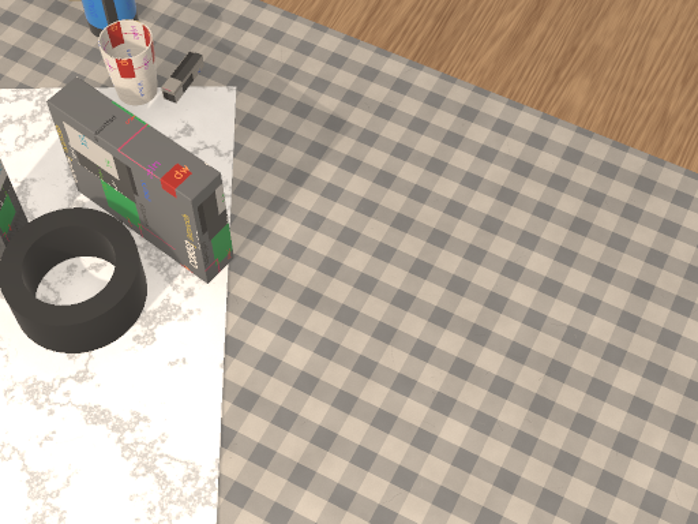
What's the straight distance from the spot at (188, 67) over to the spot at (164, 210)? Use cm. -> 21.7 cm.
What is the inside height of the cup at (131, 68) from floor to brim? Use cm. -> 6.4 cm.
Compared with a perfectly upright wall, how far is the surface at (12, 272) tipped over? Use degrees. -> 90°.
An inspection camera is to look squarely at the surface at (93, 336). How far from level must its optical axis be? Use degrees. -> 0°.
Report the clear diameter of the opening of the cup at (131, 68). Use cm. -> 4.6 cm.
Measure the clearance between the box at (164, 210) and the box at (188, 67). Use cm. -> 9.4 cm.
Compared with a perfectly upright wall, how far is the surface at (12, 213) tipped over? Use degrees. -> 0°.
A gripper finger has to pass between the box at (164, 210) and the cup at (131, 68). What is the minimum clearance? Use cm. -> 7.1 cm.
